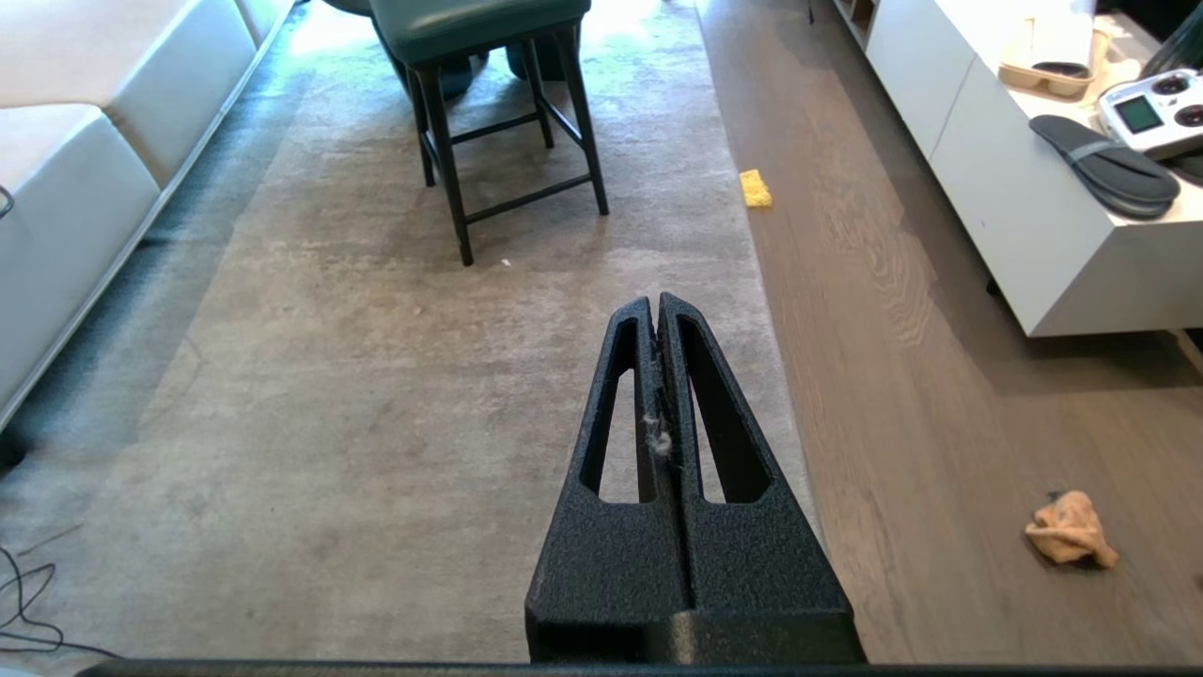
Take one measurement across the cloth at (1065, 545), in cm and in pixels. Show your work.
Real size ≈ 10.9 cm
Opposite edges: (1046, 558), (1100, 523)
Size in the image = √((1100 − 1046)² + (558 − 523)²) = 64 px
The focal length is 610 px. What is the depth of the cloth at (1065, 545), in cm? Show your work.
Distance = focal length × real size / size in the image = 610 × 10.9 / 64 = 103.9 cm
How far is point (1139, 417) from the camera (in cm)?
121.2
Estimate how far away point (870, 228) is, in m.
1.588
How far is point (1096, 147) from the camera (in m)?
1.034
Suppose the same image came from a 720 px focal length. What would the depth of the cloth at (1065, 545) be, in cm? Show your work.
Distance = focal length × real size / size in the image = 720 × 10.9 / 64 = 122.6 cm
